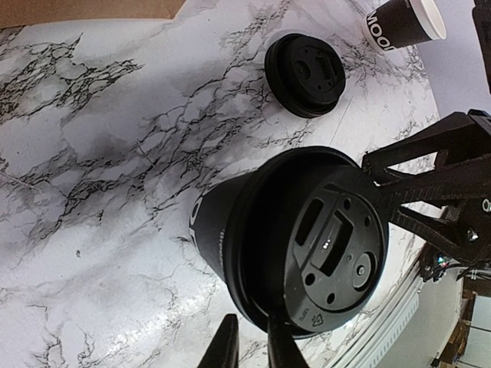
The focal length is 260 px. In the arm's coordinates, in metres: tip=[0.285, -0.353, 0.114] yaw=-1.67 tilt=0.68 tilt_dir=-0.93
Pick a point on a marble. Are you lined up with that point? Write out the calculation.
Marble: at (128, 115)
Going straight down, the gripper lands at: (252, 323)
Error right in the picture ≈ -0.038 m
Error up in the picture ≈ 0.109 m
Picture right, in the arm's axes = (cos(yaw), sin(yaw)) = (cos(-1.67), sin(-1.67)) = (-0.099, -0.995)
Picture up, in the arm's axes = (-sin(yaw), cos(yaw)) = (0.995, -0.099)
Move = error right × picture right + error up × picture up = -0.038 × (-0.099, -0.995) + 0.109 × (0.995, -0.099) = (0.112, 0.027) m
New position = tip + move = (0.285, -0.353) + (0.112, 0.027) = (0.397, -0.326) m
Distance to move = √(0.112² + 0.027²) = 0.115 m
Lined up (within 0.02 m)? 0.115 ≥ 0.02, so no
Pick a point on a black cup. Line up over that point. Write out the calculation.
Black cup: at (292, 231)
Going straight down, the gripper lands at: (252, 323)
Error right in the picture ≈ 0.010 m
Error up in the picture ≈ 0.038 m
Picture right, in the arm's axes = (cos(yaw), sin(yaw)) = (cos(-1.67), sin(-1.67)) = (-0.099, -0.995)
Picture up, in the arm's axes = (-sin(yaw), cos(yaw)) = (0.995, -0.099)
Move = error right × picture right + error up × picture up = 0.010 × (-0.099, -0.995) + 0.038 × (0.995, -0.099) = (0.037, -0.014) m
New position = tip + move = (0.285, -0.353) + (0.037, -0.014) = (0.322, -0.367) m
Distance to move = √(0.037² + (-0.014)²) = 0.040 m
Lined up already (within 0.02 m)? 0.040 ≥ 0.02, so no
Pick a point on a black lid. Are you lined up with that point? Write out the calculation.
Black lid: at (305, 77)
Going straight down, the gripper lands at: (252, 323)
Error right in the picture ≈ 0.111 m
Error up in the picture ≈ 0.158 m
Picture right, in the arm's axes = (cos(yaw), sin(yaw)) = (cos(-1.67), sin(-1.67)) = (-0.099, -0.995)
Picture up, in the arm's axes = (-sin(yaw), cos(yaw)) = (0.995, -0.099)
Move = error right × picture right + error up × picture up = 0.111 × (-0.099, -0.995) + 0.158 × (0.995, -0.099) = (0.146, -0.126) m
New position = tip + move = (0.285, -0.353) + (0.146, -0.126) = (0.431, -0.479) m
Distance to move = √(0.146² + (-0.126)²) = 0.193 m
Lined up (within 0.02 m)? 0.193 ≥ 0.02, so no
